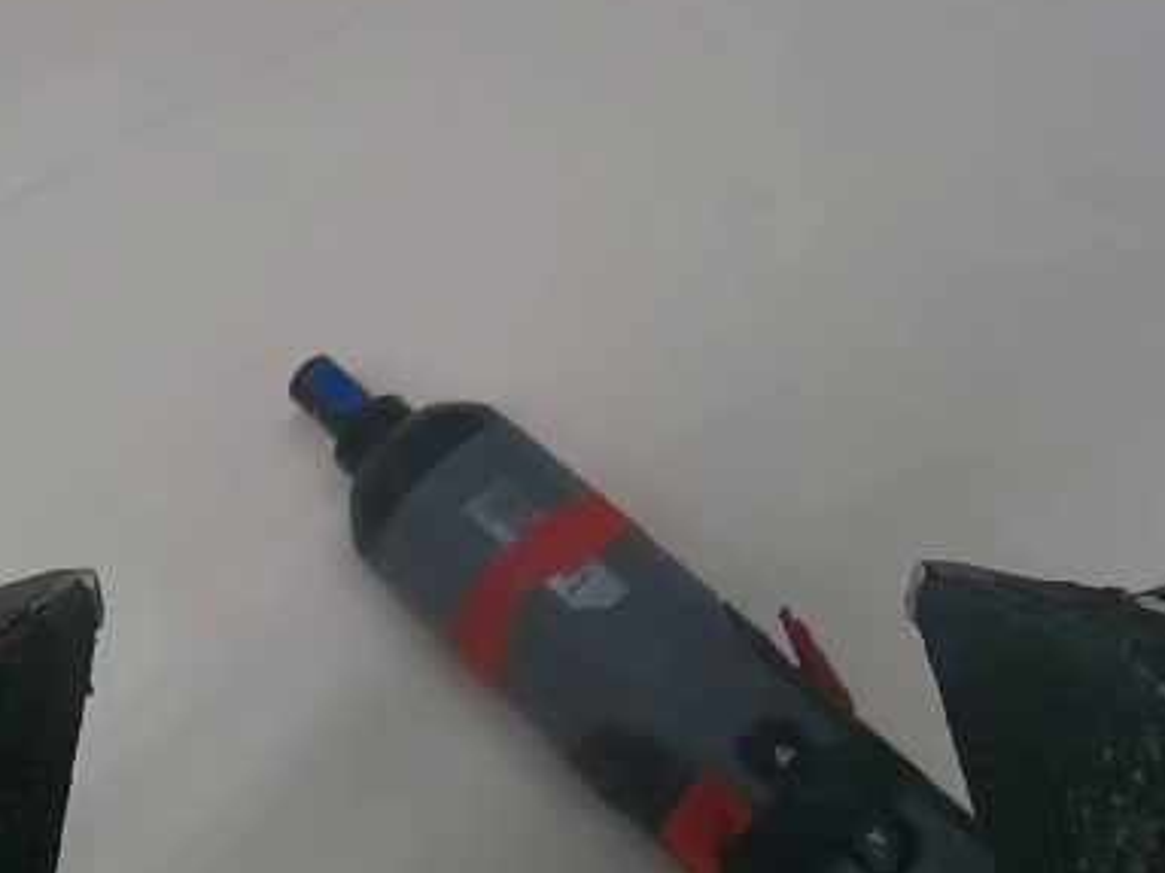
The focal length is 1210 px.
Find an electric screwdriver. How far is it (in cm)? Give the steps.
Position in the image: (786, 810)
Endpoints: (668, 853), (822, 689)
Apparent size = √((822 - 668)² + (853 - 689)²) = 225 px
Actual size ≈ 3.0 cm
Distance = focal length · actual size / apparent size = 1210 · 3.0 / 225 = 16.1 cm
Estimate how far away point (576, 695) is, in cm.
16.5
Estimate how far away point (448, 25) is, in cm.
26.9
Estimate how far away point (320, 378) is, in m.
0.204
